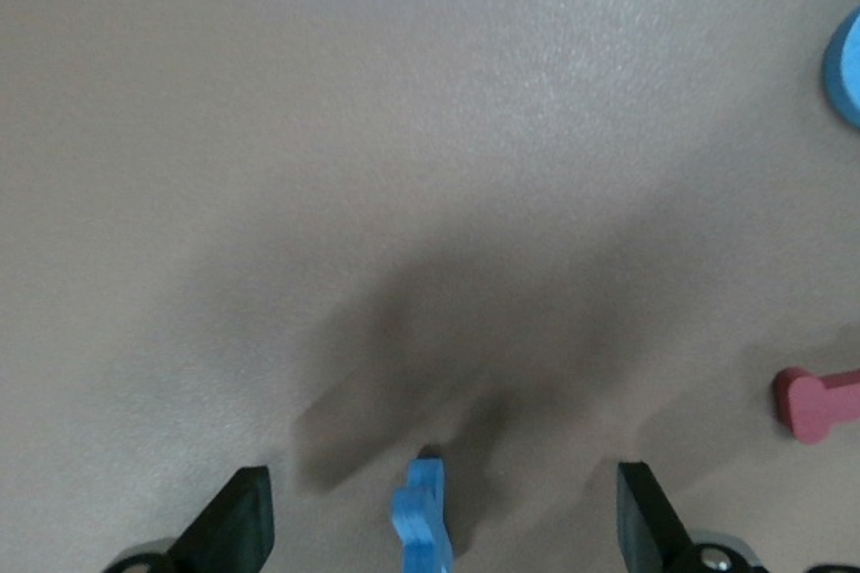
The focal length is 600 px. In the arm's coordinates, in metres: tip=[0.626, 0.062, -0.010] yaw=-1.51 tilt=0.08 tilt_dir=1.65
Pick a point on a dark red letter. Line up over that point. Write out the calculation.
Dark red letter: at (853, 394)
Going straight down, the gripper lands at: (446, 474)
Gap right in the picture ~ 0.099 m
Gap up in the picture ~ 0.029 m
Picture right, in the arm's axes = (cos(yaw), sin(yaw)) = (cos(-1.51), sin(-1.51)) = (0.061, -0.998)
Picture up, in the arm's axes = (-sin(yaw), cos(yaw)) = (0.998, 0.061)
Move = gap right * picture right + gap up * picture up = 0.099 * (0.061, -0.998) + 0.029 * (0.998, 0.061) = (0.035, -0.097) m
Target = tip + move = (0.626, 0.062) + (0.035, -0.097) = (0.661, -0.035) m
Distance to move = sqrt(0.035**2 + (-0.097)**2) = 0.103 m
Lined up before moving (within 0.02 m)? 0.103 >= 0.02, so no
